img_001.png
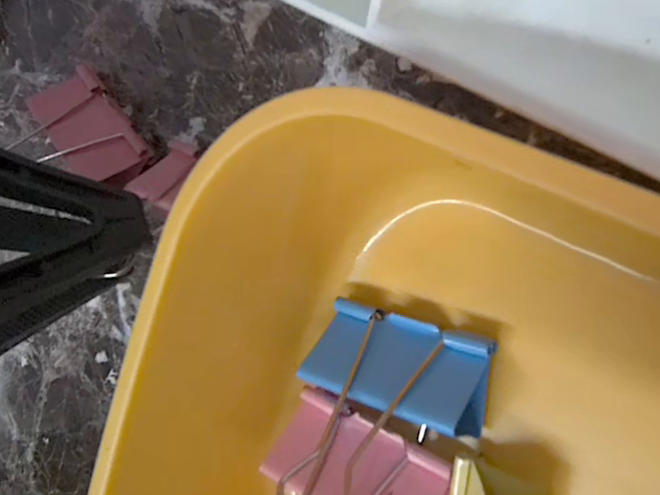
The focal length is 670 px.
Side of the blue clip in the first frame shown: right.
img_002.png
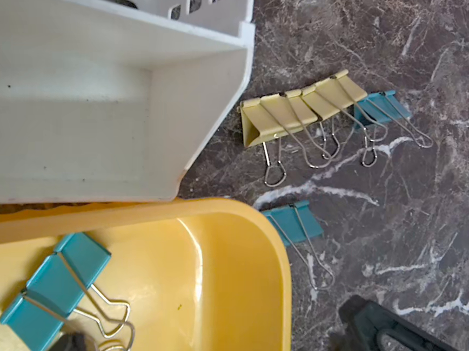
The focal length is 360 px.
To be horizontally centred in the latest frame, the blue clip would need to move right.
